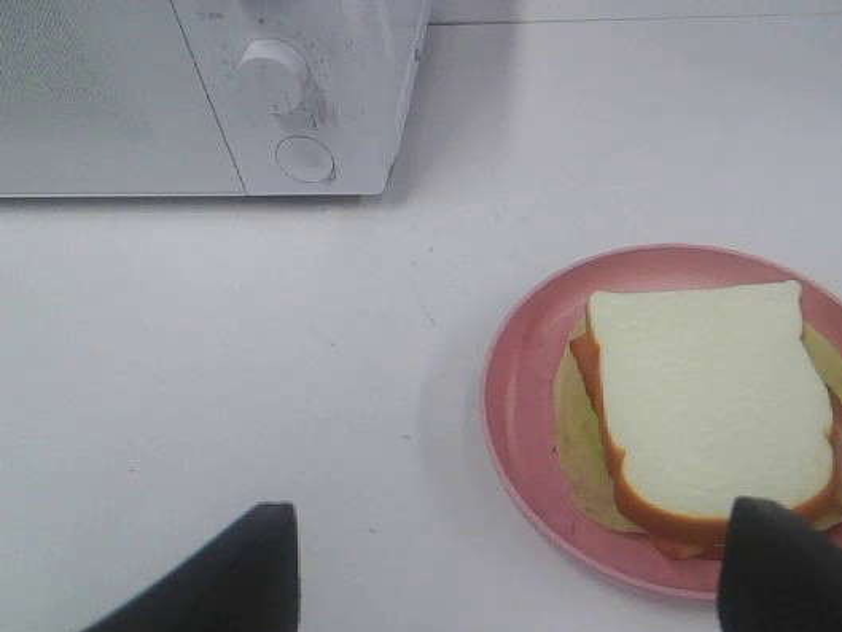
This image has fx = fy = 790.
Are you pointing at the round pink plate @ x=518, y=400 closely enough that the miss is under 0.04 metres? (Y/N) N
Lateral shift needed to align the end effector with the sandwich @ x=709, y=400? right by 0.098 metres
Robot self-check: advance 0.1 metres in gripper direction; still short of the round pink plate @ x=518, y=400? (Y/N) Y
